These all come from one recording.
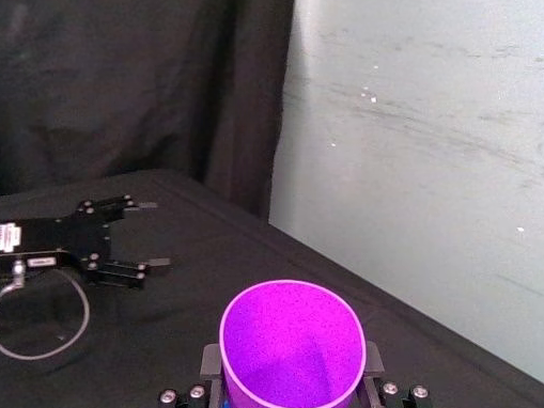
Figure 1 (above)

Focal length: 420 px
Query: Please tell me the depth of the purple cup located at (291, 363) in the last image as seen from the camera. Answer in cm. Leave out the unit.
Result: 19.3
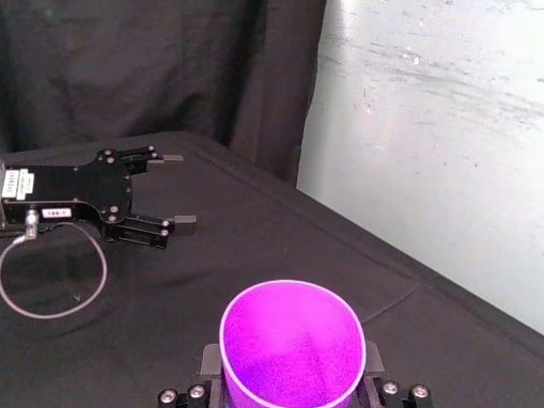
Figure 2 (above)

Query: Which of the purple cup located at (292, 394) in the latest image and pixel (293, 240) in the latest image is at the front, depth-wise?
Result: purple cup located at (292, 394) in the latest image
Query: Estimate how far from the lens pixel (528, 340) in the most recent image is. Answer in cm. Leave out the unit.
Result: 40.4
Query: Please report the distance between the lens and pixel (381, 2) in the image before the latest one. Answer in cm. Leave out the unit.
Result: 76.2
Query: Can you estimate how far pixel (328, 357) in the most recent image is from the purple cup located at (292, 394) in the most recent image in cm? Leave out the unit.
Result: 3.2
